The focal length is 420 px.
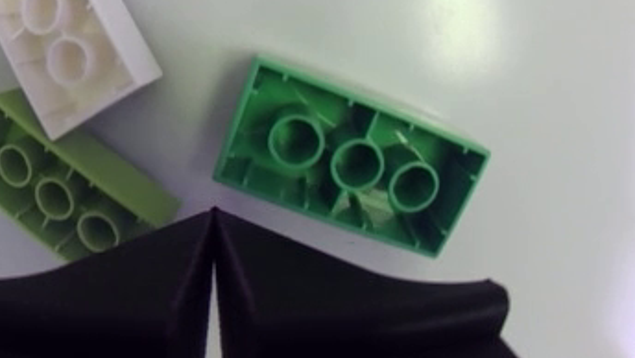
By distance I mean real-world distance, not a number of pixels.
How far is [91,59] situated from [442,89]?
0.096 m

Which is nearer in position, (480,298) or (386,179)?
(480,298)

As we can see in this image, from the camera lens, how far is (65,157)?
0.096 meters

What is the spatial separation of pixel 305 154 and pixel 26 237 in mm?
110

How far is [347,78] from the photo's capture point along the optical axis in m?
0.115

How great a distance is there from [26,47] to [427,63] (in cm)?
11.1

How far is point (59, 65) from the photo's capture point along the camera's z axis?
0.292 ft

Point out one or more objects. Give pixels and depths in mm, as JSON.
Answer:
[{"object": "green brick", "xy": [349, 159], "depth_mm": 112}]

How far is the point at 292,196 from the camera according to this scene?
0.366 ft

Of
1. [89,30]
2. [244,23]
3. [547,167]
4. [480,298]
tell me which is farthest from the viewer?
[547,167]

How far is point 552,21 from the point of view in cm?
11.2

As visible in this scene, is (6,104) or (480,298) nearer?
(480,298)

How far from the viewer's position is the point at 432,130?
107mm

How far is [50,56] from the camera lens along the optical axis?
87mm

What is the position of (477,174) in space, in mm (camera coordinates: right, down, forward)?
(43, 0, 109)

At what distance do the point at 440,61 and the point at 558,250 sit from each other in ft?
0.292

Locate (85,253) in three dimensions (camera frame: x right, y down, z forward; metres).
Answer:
(-0.069, 0.025, 0.113)

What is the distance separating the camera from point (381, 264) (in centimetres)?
13.7
